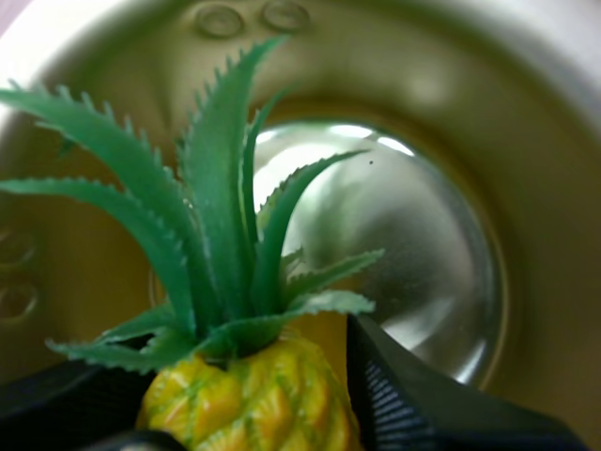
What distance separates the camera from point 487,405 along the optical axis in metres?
0.06

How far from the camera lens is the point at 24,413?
0.201 ft

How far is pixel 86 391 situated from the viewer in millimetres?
74

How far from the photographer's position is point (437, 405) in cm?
6.1

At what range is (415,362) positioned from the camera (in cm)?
8.1

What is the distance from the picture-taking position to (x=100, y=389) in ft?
0.26

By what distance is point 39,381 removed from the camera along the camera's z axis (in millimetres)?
71

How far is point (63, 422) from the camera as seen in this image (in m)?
0.07
